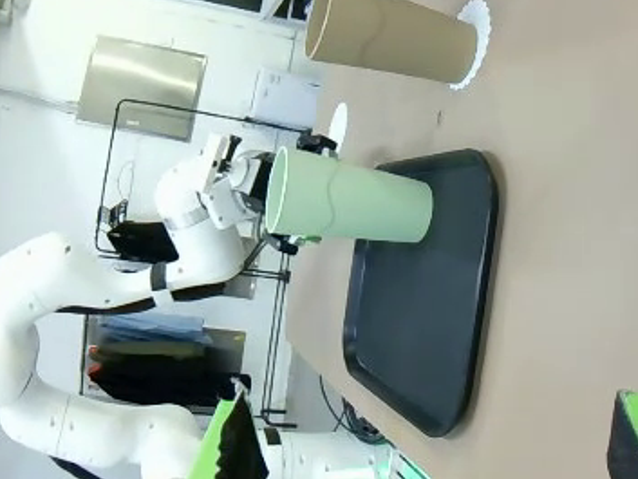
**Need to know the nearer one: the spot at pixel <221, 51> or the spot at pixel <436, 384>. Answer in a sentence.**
The spot at pixel <436, 384> is in front.

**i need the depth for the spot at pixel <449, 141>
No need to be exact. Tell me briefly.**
Approximately 26 inches.

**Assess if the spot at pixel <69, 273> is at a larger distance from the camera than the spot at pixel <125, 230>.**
no

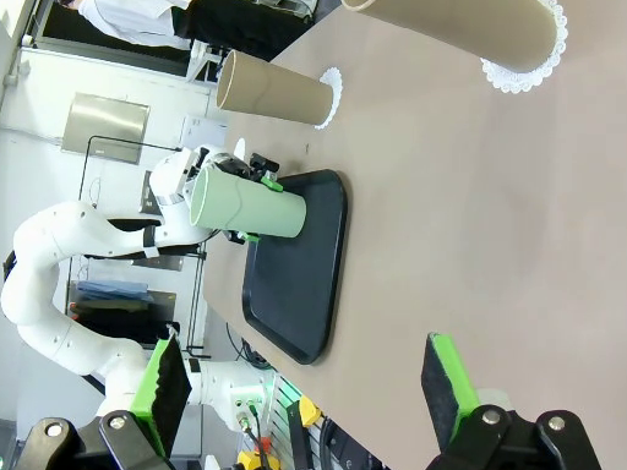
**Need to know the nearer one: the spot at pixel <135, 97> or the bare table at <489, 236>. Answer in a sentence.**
The bare table at <489, 236> is in front.

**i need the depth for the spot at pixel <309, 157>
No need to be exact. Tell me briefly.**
Approximately 27 inches.

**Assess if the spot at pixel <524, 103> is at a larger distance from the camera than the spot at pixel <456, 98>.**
no

